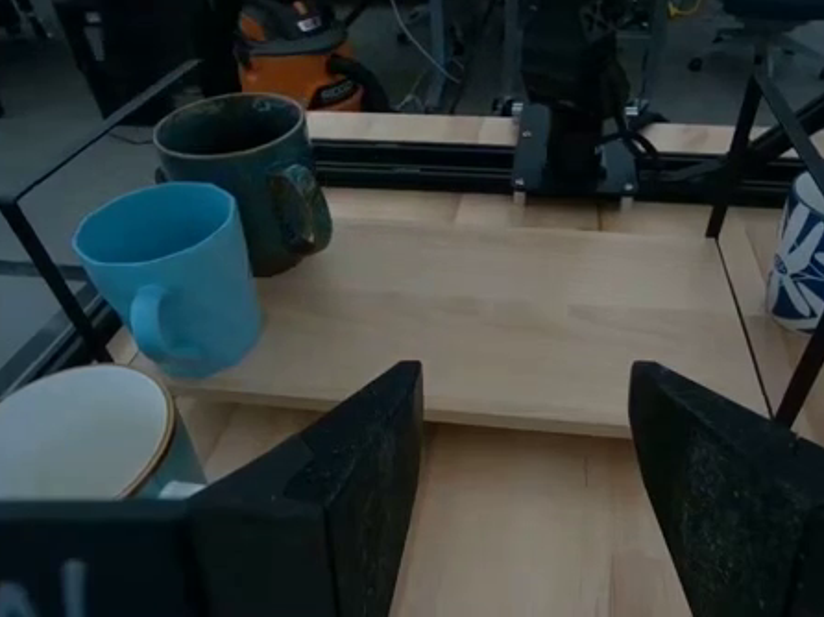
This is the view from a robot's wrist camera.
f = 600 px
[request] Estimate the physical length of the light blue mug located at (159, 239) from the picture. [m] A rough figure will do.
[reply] My estimate is 0.12 metres.
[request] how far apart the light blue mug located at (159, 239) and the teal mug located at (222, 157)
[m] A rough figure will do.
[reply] Looks like 0.07 metres.
